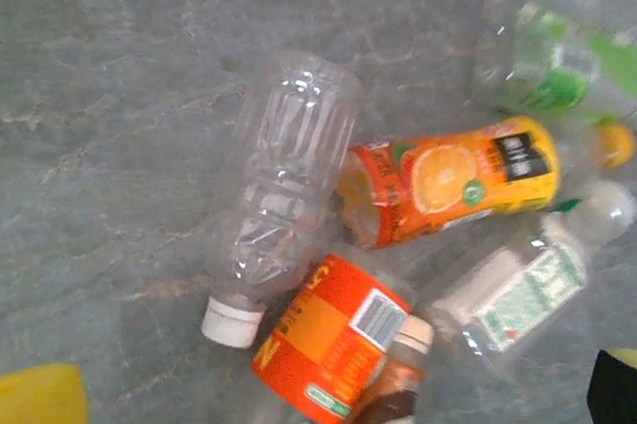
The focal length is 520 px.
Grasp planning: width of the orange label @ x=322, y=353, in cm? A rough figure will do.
8 centimeters
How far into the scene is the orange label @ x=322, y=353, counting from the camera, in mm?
261 millimeters
